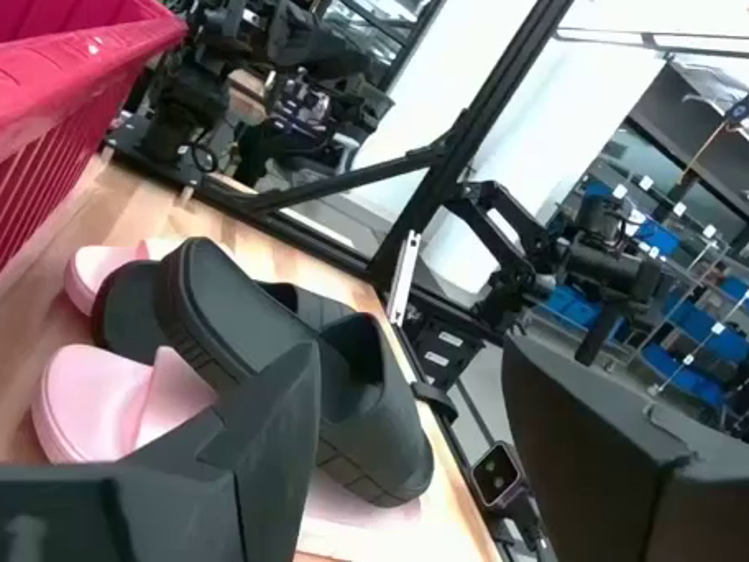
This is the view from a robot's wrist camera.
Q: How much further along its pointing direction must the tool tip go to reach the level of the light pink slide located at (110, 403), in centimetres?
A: 15.7 cm more.
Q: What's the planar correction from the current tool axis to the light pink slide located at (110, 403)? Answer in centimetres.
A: It's 15.5 cm left and 11.6 cm down in the gripper's frame.
